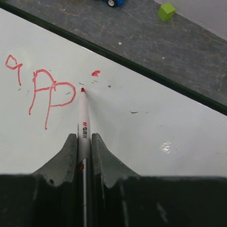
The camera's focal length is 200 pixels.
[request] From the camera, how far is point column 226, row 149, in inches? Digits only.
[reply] 6.9
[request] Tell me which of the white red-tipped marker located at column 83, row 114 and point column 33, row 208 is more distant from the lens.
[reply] white red-tipped marker located at column 83, row 114
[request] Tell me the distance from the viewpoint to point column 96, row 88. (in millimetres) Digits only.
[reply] 182
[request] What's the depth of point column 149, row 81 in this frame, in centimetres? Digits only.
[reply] 17.0
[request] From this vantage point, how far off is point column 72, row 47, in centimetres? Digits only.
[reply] 17.3
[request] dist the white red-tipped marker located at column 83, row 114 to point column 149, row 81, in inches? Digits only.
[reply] 2.4
